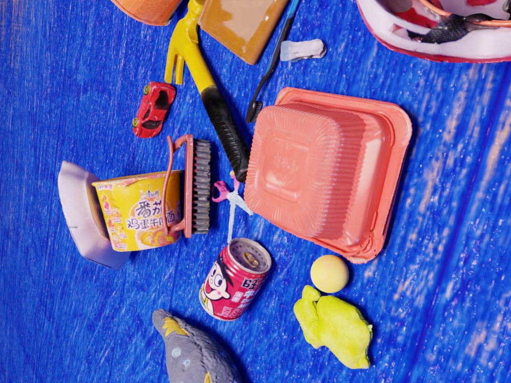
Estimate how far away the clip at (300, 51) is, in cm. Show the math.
Edge pixels: (280, 51), (326, 49)
Real size: about 5.3 cm
Size in pixels = sqrt((326 - 280)^2 + (51 - 49)^2) = 46 px
Focal length: about 490 px
Distance from the camera = focal length * real size / size in pixels = 490 * 5.3 / 46 = 56.5 cm
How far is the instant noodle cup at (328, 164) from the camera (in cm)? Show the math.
Edge pixels: (393, 103), (353, 263)
Real size: about 17.4 cm
Size in pixels = sqrt((393 - 353)^2 + (263 - 103)^2) = 165 px
Distance from the camera = focal length * real size / size in pixels = 490 * 17.4 / 165 = 51.7 cm
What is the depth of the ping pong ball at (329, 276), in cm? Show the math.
Edge pixels: (310, 273), (349, 273)
Real size: about 4.2 cm
Size in pixels = 349 - 310 = 39 px
Distance from the camera = focal length * real size / size in pixels = 490 * 4.2 / 39 = 52.8 cm
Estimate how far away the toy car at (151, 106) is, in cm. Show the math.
Edge pixels: (162, 82), (142, 138)
Real size: about 9.7 cm
Size in pixels = sqrt((162 - 142)^2 + (138 - 82)^2) = 59 px
Distance from the camera = focal length * real size / size in pixels = 490 * 9.7 / 59 = 80.6 cm
